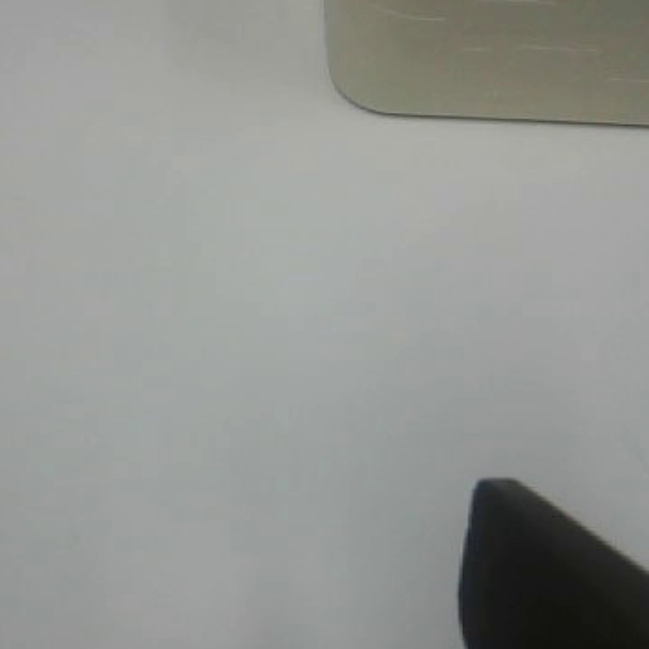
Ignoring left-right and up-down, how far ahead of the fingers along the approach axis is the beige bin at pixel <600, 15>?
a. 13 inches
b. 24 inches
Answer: a
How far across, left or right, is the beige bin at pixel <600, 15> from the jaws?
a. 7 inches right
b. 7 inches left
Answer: a
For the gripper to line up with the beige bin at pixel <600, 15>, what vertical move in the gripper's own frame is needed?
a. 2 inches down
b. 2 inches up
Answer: b
